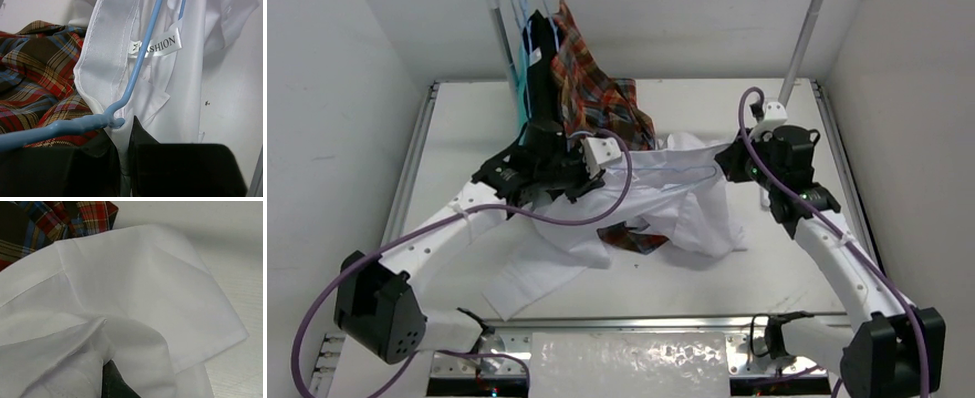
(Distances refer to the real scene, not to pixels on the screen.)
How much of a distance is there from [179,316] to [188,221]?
0.155 metres

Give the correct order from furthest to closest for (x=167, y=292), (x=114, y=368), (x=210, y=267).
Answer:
(x=210, y=267) > (x=167, y=292) > (x=114, y=368)

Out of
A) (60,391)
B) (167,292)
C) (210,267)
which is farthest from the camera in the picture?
(210,267)

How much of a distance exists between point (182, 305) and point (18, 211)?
216 millimetres

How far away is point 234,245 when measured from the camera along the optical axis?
1.271 ft

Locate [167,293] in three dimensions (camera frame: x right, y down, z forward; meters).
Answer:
(0.041, -0.006, 0.330)

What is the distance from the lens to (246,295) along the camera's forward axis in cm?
36.0

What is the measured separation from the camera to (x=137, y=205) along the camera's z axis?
441mm

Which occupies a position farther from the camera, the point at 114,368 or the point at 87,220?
the point at 87,220

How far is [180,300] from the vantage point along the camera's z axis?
1.093 ft

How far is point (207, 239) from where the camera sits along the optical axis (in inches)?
15.70

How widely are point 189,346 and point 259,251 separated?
15.5cm

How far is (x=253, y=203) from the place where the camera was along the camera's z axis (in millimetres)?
406

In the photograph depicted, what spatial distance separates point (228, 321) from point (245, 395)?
0.086 metres

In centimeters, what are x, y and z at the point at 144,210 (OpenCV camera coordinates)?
(1.8, -13.2, 43.6)

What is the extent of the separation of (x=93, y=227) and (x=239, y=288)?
0.658 ft

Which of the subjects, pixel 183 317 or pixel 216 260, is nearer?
pixel 183 317

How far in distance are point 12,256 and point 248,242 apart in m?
0.298

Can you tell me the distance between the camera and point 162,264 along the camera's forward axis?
1.088 feet

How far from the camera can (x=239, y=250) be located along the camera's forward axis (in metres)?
0.384

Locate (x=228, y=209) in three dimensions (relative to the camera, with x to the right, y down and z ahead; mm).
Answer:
(131, -122, 409)

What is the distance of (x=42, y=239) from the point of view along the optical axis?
32.7 cm
